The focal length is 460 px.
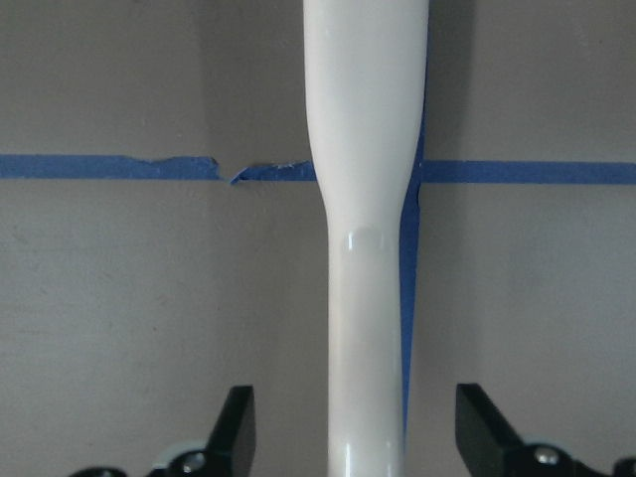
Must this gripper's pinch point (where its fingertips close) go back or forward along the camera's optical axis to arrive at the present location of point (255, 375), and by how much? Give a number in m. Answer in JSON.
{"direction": "forward", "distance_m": 0.055}

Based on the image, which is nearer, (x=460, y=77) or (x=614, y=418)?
(x=460, y=77)

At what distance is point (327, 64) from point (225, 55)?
0.064m

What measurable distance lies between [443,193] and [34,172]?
6.87 inches

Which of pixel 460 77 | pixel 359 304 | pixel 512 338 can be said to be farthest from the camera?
pixel 512 338

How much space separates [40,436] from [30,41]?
0.580 feet

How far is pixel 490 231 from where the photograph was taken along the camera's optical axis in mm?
207

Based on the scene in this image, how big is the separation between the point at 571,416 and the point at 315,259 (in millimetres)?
151

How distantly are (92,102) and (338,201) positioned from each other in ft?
0.378

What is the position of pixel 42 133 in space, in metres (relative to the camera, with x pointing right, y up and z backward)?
(-0.114, 0.044, -0.190)

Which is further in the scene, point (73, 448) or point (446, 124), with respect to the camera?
point (73, 448)

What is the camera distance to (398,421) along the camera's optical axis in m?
0.148

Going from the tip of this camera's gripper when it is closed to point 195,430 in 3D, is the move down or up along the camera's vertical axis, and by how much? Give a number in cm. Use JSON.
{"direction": "down", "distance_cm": 3.3}

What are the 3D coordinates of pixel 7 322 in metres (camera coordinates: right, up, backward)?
(-0.139, -0.037, -0.205)

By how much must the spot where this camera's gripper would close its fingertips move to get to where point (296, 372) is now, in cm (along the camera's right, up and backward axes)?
(-2.3, -0.4, -5.6)

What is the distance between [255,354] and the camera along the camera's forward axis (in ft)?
0.701

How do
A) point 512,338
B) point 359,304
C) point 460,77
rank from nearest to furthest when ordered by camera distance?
point 359,304 → point 460,77 → point 512,338

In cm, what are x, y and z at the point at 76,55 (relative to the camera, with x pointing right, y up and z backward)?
(-9.8, 7.4, -18.4)

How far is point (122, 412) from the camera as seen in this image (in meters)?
0.217

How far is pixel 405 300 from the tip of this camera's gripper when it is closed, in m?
0.065

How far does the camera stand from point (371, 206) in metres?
0.148

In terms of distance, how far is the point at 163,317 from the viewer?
0.208 metres

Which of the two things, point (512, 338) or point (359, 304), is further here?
point (512, 338)

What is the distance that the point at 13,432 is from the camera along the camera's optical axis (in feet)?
0.709

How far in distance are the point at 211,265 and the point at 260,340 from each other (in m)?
0.041

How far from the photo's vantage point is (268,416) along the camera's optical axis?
221 millimetres

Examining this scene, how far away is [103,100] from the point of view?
18.8 cm
